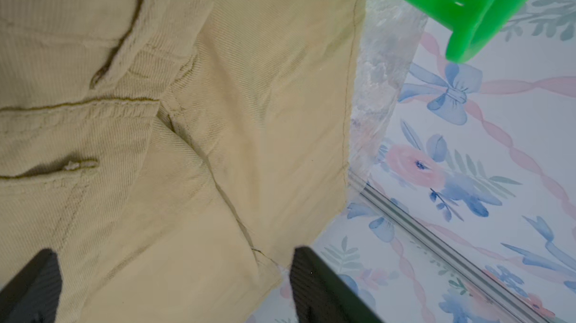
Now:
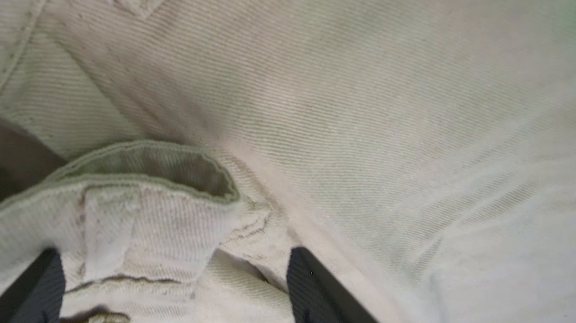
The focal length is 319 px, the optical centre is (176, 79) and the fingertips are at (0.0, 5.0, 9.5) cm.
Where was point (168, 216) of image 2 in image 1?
[183, 4]
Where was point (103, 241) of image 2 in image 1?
[151, 15]
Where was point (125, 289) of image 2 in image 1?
[111, 111]
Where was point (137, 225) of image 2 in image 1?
[169, 7]
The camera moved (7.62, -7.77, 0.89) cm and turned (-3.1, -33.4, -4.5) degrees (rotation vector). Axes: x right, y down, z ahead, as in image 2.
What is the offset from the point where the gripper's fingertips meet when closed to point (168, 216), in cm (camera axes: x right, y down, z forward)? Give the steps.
In image 1: (183, 4)
Lens distortion: small
Without the rotation = (183, 4) rotated by (3.1, 33.4, 4.5) degrees = (408, -24)
Parallax in x = 408 - 168 = 240 px
Pixels from centre = 408 - 176 = 232 px
Depth = (focal length × move right - pixels from centre × move ahead) / parallax = (319 × 7.62 - 232 × 0.89) / 240 = (2430.78 - 206.48) / 240 = 2224.3 / 240 = 9.3 cm
Right of the camera ≈ -0.2 cm
Down from the camera ≈ 3.7 cm
From the fingertips = (right, down, depth) - fingertips = (-0.2, 3.7, 9.3) - (0.0, 5.0, 9.5) = (-0.2, -1.3, -0.2) cm
Between the fingers? maybe
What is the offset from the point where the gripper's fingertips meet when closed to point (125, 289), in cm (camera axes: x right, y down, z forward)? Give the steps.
In image 1: (111, 111)
Lens distortion: small
Without the rotation = (111, 111) rotated by (3.1, 33.4, 4.5) degrees = (302, 97)
Parallax in y = 97 - 289 = -192 px
Pixels from centre = 97 - 79 = 18 px
Depth = (focal length × move down - pixels from centre × move ahead) / parallax = (319 × (-7.77) - 18 × 0.89) / (-192) = (-2478.63 - 16.02) / (-192) = -2494.65 / (-192) = 13.0 cm
Right of the camera ≈ -2.1 cm
Down from the camera ≈ 8.0 cm
From the fingertips = (right, down, depth) - fingertips = (-2.1, 8.0, 13.0) - (0.0, 5.0, 9.5) = (-2.1, 3.0, 3.5) cm
Between the fingers? no
